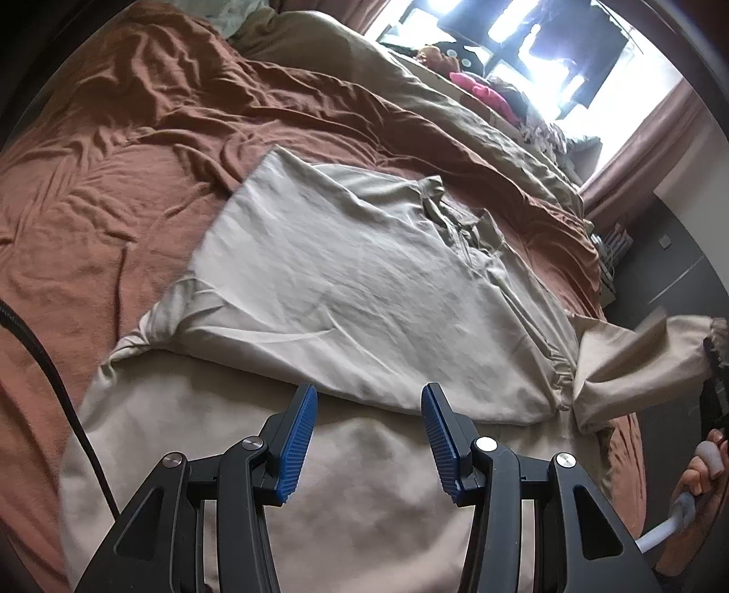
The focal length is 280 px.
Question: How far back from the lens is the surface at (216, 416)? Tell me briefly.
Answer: It's about 0.145 m away.

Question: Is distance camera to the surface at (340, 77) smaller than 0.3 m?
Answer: No.

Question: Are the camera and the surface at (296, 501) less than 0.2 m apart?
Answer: Yes.

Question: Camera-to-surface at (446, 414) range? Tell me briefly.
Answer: Roughly 0.091 m.

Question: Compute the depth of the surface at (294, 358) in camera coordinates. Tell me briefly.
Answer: 0.180 m, roughly.

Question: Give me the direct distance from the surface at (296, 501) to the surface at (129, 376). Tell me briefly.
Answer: About 0.130 m apart.

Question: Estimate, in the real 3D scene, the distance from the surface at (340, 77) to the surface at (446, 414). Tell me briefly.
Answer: Just about 0.829 m.

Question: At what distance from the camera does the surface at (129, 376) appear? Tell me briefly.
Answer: Its depth is about 0.128 m.

